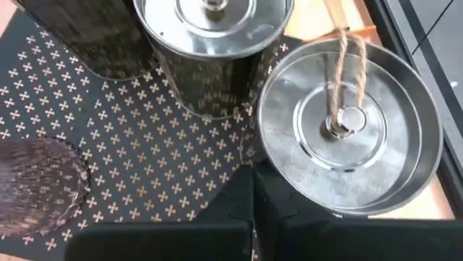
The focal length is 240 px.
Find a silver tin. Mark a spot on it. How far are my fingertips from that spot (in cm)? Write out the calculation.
Where the fingertips would meet: pixel (252, 172), depth ~ 10.9 cm
Silver tin: pixel (362, 171), depth ~ 9.9 cm
Forward = object depth - fingertip depth = 9.9 - 10.9 = -1.0 cm
Right of the fingertips ~ 4.6 cm
Down from the fingertips ~ -0.2 cm
Straight-line distance = sqrt(forward**2 + right**2 + down**2) = sqrt((-1.0)**2 + 4.6**2 + (-0.2)**2) = 4.7 cm
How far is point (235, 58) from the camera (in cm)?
10.6
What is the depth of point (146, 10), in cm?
10.9
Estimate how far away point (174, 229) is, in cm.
3.4
